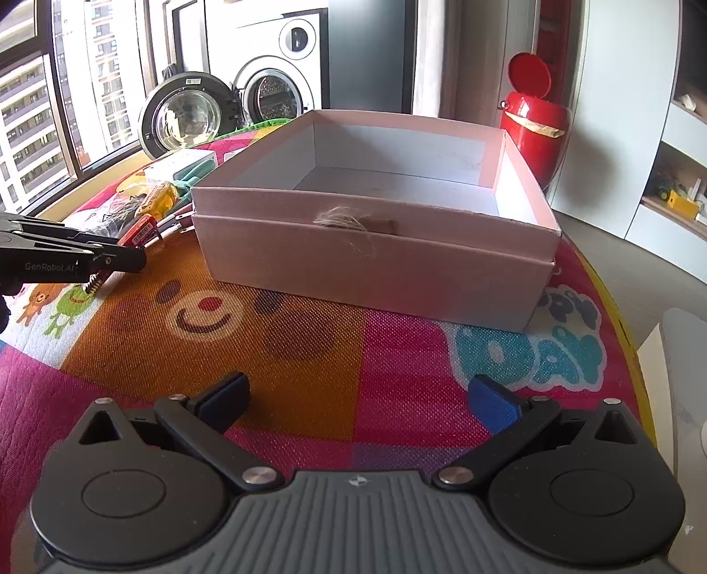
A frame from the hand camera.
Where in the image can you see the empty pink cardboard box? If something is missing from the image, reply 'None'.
376,248
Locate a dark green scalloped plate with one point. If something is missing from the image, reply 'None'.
None
